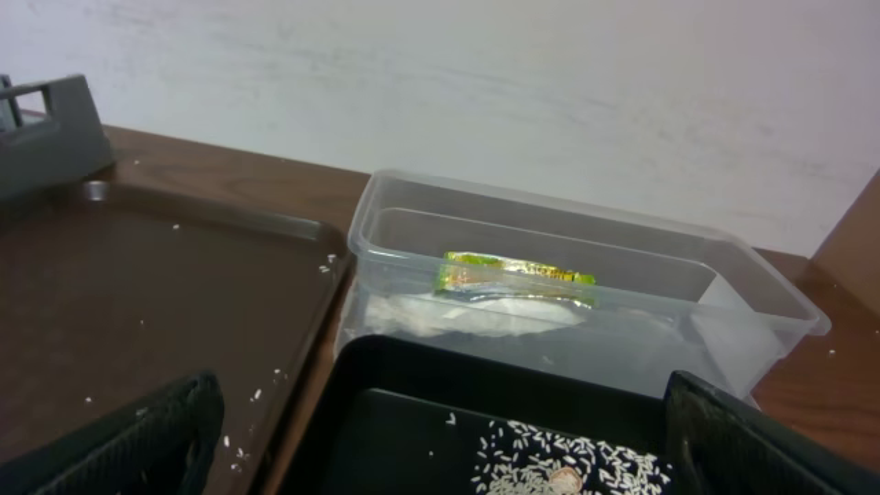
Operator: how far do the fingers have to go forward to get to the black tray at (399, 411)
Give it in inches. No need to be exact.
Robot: 6in
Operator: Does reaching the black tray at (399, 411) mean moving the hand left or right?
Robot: left
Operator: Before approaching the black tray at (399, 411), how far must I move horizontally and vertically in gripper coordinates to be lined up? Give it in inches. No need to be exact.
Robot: 1in left and 6in down
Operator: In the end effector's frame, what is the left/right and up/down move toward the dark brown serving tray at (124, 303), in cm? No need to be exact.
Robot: 23cm left and 10cm down
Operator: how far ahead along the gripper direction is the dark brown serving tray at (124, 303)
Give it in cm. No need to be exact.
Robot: 21cm
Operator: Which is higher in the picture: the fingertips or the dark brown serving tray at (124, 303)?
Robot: the dark brown serving tray at (124, 303)
